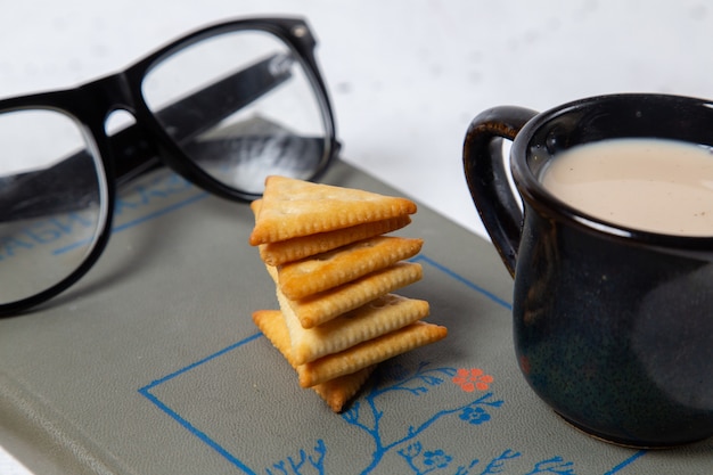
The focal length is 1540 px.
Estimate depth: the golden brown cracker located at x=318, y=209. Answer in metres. Looks like 0.365 m.
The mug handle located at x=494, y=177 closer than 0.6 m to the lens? Yes
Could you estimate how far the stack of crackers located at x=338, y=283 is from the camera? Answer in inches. Looks like 14.1 in.
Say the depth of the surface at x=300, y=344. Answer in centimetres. Its depth is about 35.7 cm.
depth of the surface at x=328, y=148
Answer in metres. Roughly 0.508 m from the viewpoint.
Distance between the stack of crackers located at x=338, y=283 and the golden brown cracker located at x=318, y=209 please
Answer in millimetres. approx 19 mm
